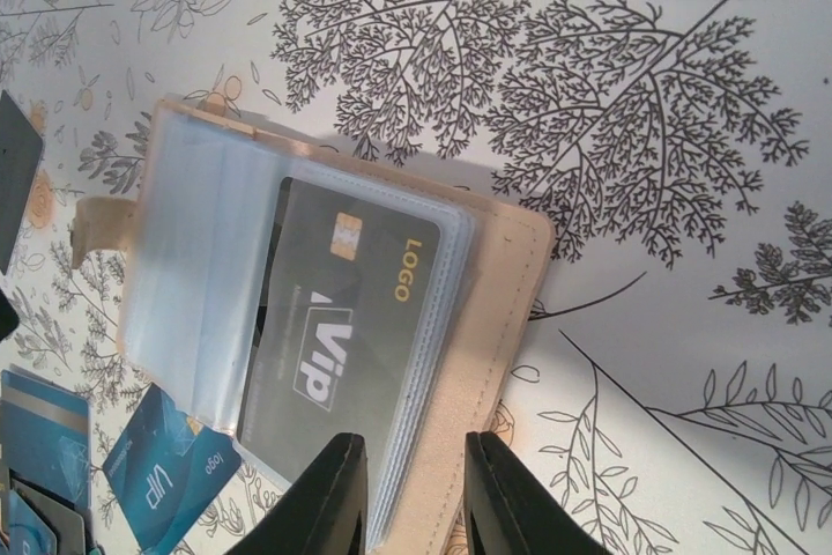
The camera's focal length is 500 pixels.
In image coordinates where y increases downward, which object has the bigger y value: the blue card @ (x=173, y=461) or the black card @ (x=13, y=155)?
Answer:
the blue card
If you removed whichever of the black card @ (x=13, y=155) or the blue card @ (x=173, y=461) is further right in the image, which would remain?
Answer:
the black card
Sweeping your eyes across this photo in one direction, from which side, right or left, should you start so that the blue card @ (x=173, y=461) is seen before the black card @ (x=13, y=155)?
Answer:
right
